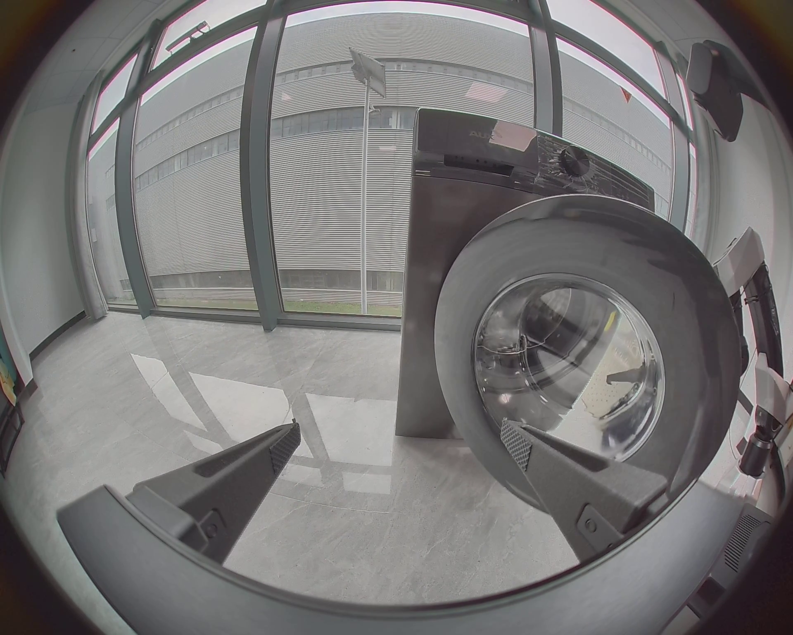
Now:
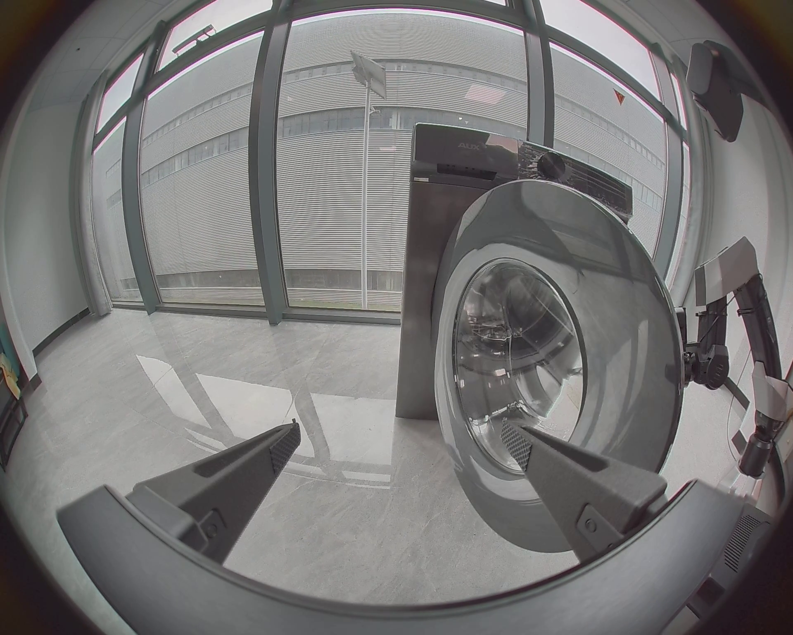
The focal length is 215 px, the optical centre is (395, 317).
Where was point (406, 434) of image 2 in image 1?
[406, 454]
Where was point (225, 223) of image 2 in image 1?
[218, 224]
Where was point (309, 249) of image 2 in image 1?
[305, 252]
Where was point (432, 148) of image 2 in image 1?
[439, 137]
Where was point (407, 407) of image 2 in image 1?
[408, 424]
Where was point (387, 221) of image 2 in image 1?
[387, 221]
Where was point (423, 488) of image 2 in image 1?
[425, 513]
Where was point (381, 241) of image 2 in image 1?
[381, 241]
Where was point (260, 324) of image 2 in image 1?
[254, 330]
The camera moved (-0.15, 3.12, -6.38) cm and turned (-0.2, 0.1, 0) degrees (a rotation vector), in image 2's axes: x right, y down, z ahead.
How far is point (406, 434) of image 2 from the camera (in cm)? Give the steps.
Match in image 1: (406, 454)
Lens distortion: too large to triangulate
Depth ≈ 66.7 cm
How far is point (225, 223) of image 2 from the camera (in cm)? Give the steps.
Match in image 1: (218, 224)
Lens distortion: too large to triangulate
Depth ≈ 108.4 cm
